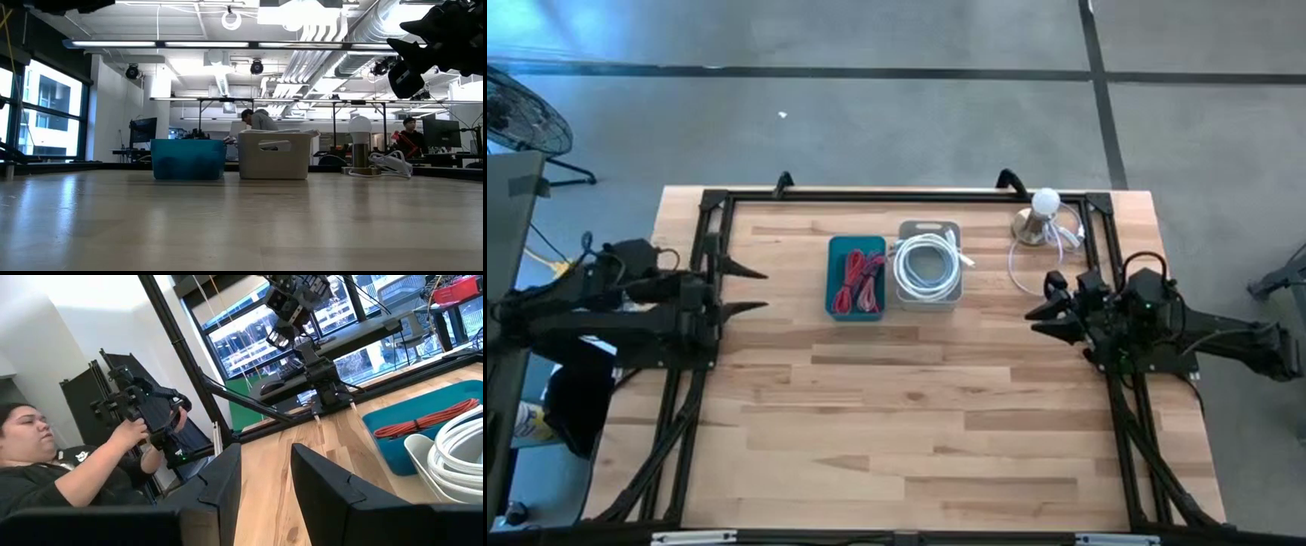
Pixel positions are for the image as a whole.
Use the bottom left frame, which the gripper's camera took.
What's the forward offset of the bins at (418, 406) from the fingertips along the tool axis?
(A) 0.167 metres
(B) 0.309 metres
B

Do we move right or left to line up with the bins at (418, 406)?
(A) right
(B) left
A

